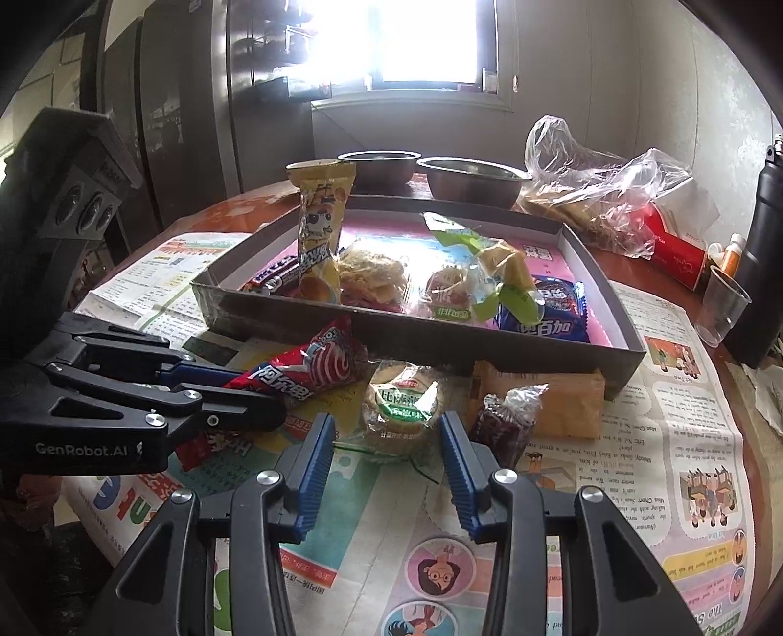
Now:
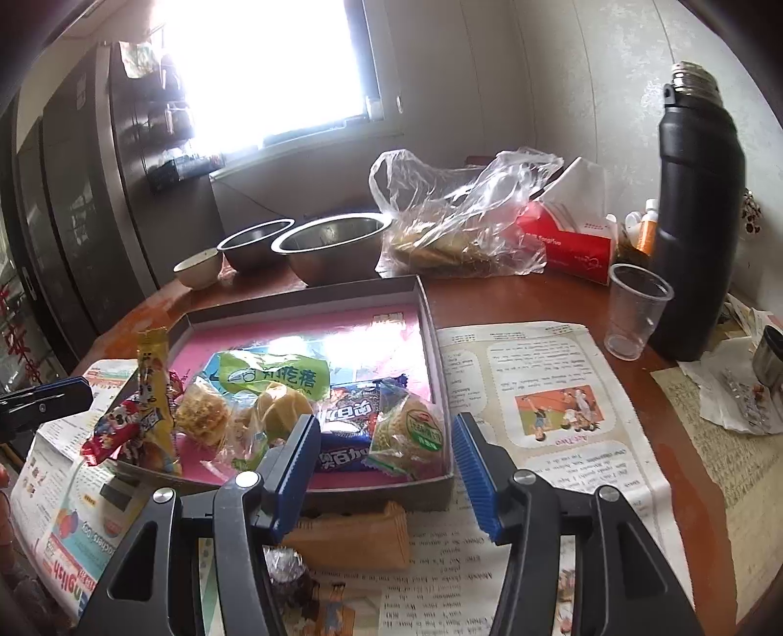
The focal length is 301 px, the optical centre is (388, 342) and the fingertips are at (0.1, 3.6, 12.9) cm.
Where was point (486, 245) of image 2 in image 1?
[613, 221]
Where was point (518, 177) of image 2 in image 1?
[653, 174]
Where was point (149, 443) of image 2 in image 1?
[311, 280]
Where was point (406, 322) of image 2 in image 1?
[553, 257]
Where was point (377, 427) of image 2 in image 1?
[575, 309]
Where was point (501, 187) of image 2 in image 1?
[642, 176]
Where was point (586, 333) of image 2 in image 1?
[684, 313]
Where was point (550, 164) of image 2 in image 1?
[677, 172]
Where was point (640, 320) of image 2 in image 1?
[720, 320]
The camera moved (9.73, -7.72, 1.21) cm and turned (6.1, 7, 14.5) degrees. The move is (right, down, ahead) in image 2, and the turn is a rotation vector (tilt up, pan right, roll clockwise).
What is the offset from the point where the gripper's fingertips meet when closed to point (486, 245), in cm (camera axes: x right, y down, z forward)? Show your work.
Same point in image 1: (613, 221)
Lens distortion: too large to triangulate
Depth: about 32.2 cm
Right of the camera: about 11.3 cm
Down from the camera: about -11.2 cm
From the fingertips = (right, down, depth) - fingertips = (11.3, -11.2, 32.2) - (0.1, 3.6, 12.9) = (11.2, -14.8, 19.3) cm
Between the fingers? no
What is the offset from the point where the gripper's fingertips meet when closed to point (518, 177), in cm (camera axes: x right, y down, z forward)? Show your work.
Same point in image 1: (653, 174)
Lens distortion: too large to triangulate
Depth: about 24.3 cm
Right of the camera: about 12.7 cm
Down from the camera: about -16.1 cm
From the fingertips = (right, down, depth) - fingertips = (12.7, -16.1, 24.3) - (0.1, 3.6, 12.9) = (12.6, -19.7, 11.4) cm
Between the fingers? no
